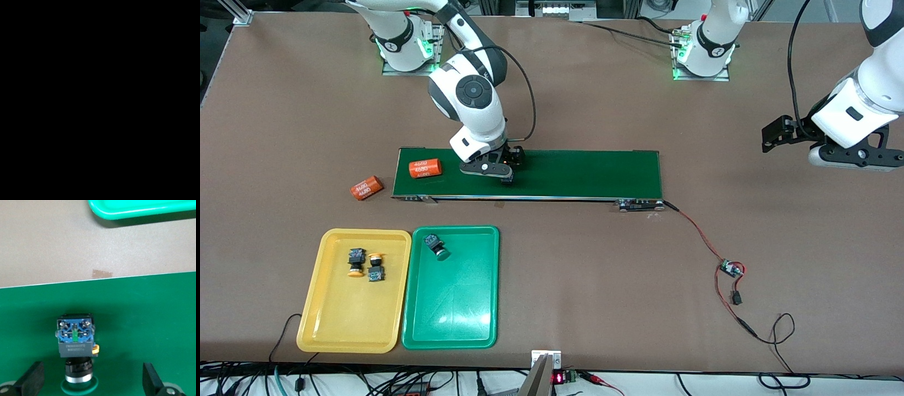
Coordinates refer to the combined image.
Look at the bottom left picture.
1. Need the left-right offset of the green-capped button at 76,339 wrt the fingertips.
1.7 cm to the left
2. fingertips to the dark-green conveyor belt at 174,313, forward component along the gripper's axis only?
2.7 cm
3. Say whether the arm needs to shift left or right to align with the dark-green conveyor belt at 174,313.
right
